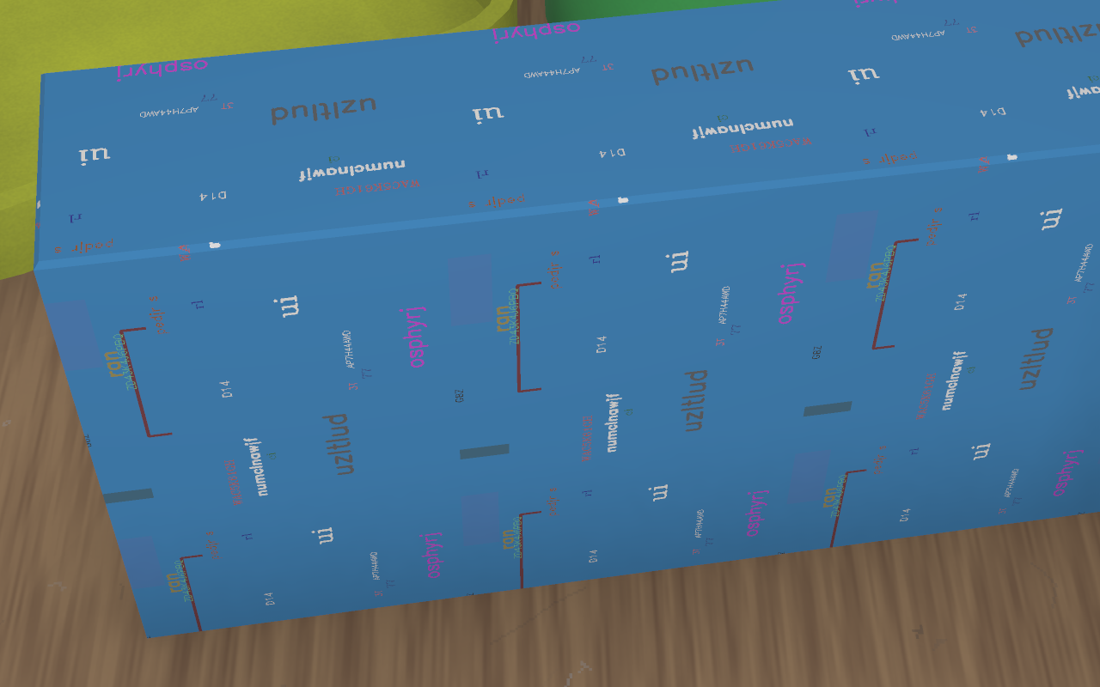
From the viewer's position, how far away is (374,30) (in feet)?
1.326

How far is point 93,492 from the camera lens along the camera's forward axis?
12.74 inches

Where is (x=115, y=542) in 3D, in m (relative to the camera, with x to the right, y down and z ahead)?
(-0.076, 0.035, 0.316)

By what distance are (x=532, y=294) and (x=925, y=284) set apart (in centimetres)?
5.9

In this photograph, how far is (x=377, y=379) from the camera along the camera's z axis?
0.262 m

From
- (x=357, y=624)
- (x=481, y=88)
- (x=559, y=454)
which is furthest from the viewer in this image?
(x=357, y=624)

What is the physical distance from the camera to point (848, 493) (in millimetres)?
304

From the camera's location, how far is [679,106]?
0.837 feet

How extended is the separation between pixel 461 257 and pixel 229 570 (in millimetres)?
78

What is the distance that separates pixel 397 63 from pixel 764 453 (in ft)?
0.285

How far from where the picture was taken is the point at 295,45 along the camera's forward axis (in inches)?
15.77

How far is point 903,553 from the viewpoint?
31.6 cm

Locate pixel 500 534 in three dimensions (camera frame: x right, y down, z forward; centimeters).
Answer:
(-0.8, 3.1, 29.6)

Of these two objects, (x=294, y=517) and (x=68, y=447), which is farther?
(x=68, y=447)

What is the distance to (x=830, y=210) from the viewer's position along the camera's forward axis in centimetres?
25.1

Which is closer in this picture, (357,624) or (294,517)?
(294,517)

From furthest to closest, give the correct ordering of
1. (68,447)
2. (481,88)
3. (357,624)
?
(68,447)
(357,624)
(481,88)

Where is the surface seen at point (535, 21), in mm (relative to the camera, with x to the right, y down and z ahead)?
(-3, -73, 411)

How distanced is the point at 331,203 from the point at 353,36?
0.169 metres

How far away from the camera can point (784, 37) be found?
26.5 cm

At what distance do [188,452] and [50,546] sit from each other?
0.062 metres

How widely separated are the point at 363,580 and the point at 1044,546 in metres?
0.119
